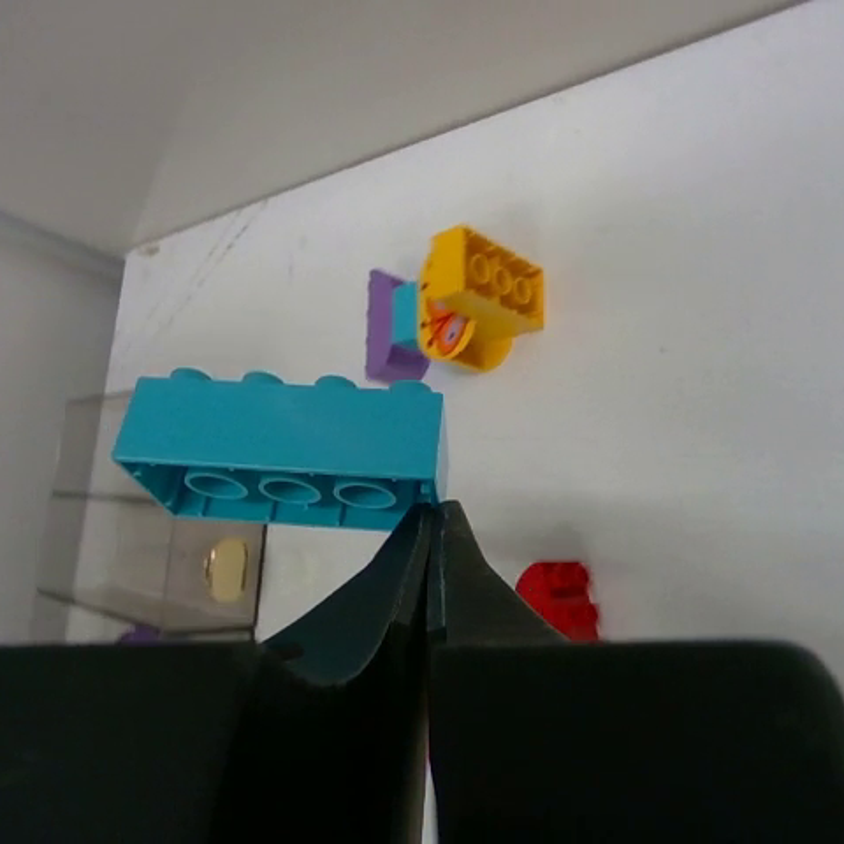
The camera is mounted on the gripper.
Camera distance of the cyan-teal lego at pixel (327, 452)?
Roughly 0.13m.
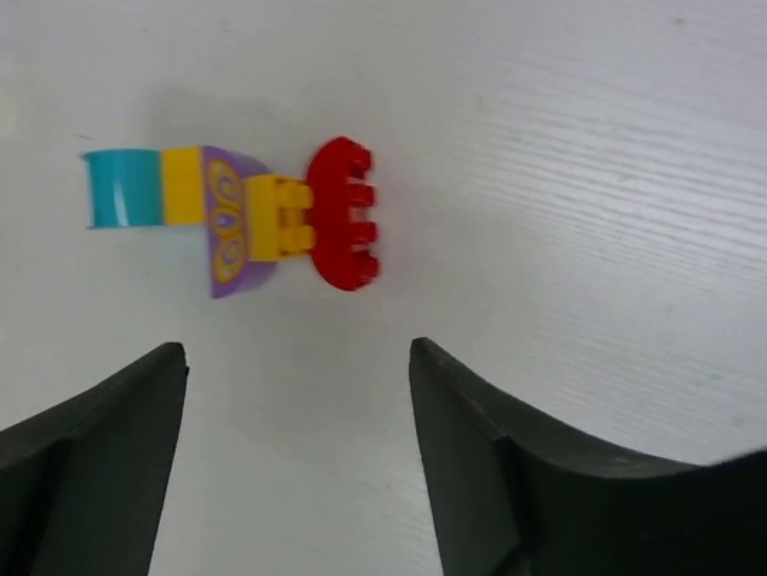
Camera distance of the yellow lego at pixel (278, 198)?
Roughly 0.21m.
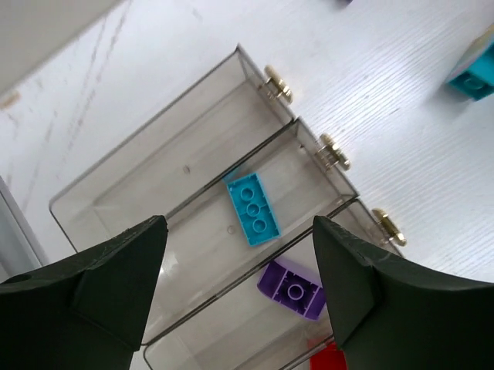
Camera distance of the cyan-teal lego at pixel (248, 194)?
Roughly 0.29m.
